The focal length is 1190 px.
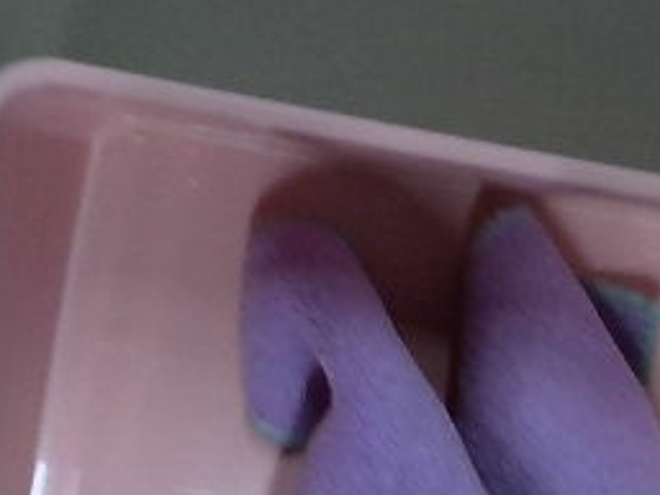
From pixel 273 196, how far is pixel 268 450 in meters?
0.07

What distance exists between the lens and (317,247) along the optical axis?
286 millimetres

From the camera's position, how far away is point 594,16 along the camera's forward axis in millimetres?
314

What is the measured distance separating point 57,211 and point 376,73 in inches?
3.58

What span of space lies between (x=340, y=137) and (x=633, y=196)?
56 millimetres

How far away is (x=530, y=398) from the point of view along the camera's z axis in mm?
273

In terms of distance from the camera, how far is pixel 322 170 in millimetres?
309

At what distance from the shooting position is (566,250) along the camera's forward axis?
1.040 feet

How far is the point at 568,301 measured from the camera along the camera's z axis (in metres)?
0.29

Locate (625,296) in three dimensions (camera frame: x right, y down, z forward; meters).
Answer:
(0.077, 0.012, 0.317)

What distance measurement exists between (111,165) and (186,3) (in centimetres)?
4.6

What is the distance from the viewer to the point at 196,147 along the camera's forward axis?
30.6cm

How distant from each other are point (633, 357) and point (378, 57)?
4.08 inches

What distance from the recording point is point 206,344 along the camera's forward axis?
31.2 cm

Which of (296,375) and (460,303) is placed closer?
(296,375)

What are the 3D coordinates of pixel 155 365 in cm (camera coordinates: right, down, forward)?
(-4.5, 3.0, 31.1)

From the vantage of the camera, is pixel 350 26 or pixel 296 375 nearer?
pixel 296 375

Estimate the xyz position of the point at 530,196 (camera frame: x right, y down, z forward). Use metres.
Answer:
(0.053, -0.014, 0.314)

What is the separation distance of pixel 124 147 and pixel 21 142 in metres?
0.07

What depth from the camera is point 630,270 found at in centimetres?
31.9
